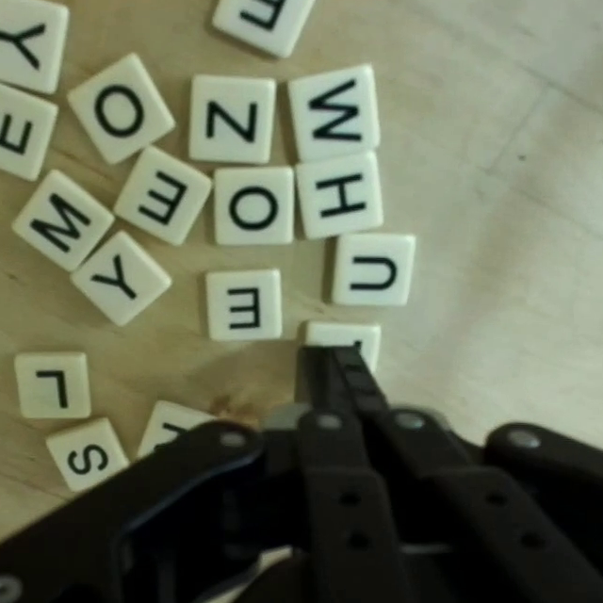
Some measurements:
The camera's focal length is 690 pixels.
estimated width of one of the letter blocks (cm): 2
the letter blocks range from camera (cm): 17
